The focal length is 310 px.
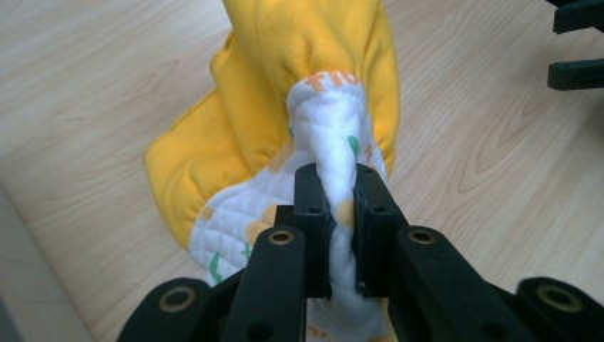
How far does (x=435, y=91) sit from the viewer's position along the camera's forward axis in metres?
0.305

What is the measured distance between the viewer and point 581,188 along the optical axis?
270mm

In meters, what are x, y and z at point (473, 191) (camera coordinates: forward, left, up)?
(0.263, -0.146, -0.017)

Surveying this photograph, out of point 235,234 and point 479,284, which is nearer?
point 479,284

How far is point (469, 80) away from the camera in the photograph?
1.029ft

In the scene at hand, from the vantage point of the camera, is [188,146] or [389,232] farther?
[188,146]

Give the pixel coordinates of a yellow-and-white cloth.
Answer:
[299,120]

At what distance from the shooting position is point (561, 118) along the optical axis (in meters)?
0.301

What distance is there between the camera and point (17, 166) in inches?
9.76

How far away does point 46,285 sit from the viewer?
0.193 m

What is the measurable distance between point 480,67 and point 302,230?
332 millimetres

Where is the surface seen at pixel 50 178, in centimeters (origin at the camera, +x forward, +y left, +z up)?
(24.5, 20.1, -0.6)

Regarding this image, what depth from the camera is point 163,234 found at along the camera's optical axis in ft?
0.762

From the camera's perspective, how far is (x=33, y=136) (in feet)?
0.851

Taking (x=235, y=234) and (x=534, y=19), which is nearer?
(x=235, y=234)

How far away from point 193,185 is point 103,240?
0.380 feet

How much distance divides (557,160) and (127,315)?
37.6cm

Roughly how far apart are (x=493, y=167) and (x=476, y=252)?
8.2 cm
